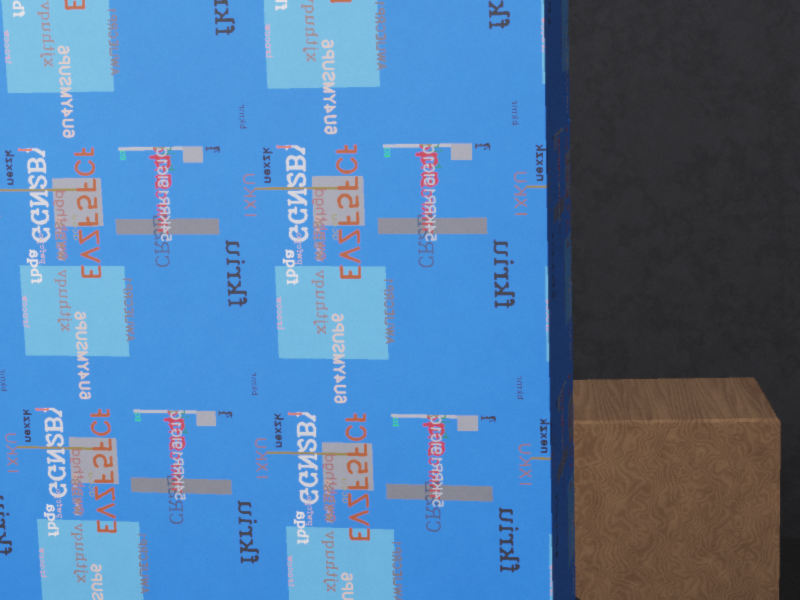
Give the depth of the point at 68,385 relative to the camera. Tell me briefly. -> It's about 0.41 meters away.
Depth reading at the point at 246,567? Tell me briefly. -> It's roughly 0.41 meters from the lens.
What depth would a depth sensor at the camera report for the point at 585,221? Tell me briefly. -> 3.52 meters, roughly.
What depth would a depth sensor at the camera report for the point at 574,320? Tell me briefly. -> Around 3.56 meters.
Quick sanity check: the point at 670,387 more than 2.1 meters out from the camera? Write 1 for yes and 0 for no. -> 1
